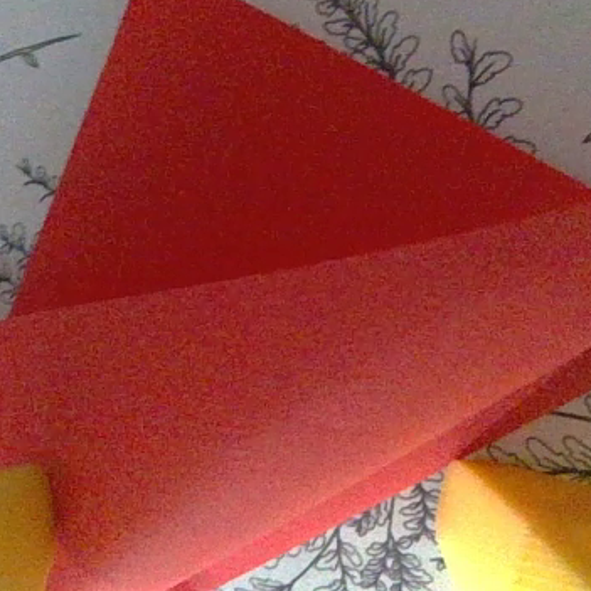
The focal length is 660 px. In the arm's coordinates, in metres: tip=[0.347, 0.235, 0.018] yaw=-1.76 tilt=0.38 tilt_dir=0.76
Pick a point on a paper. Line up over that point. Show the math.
Paper: at (196, 399)
Spot straight below the gripper: (252, 494)
Offset right in the picture ≈ -0.007 m
Offset up in the picture ≈ 0.015 m
Picture right, in the arm's axes = (cos(yaw), sin(yaw)) = (cos(-1.76), sin(-1.76)) = (-0.188, -0.982)
Picture up, in the arm's axes = (-sin(yaw), cos(yaw)) = (0.982, -0.188)
Move = offset right * picture right + offset up * picture up = -0.007 * (-0.188, -0.982) + 0.015 * (0.982, -0.188) = (0.016, 0.004) m
Target = tip + move = (0.347, 0.235) + (0.016, 0.004) = (0.363, 0.239) m
Length of the move = sqrt(0.016^2 + 0.004^2) = 0.016 m
Lined up to begin with (within 0.02 m)? 0.016 < 0.02, so yes
